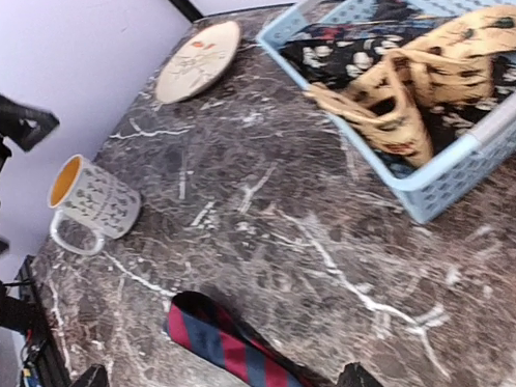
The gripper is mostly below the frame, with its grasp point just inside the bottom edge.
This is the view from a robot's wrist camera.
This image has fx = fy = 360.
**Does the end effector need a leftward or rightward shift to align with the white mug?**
left

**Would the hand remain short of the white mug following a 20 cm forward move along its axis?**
yep

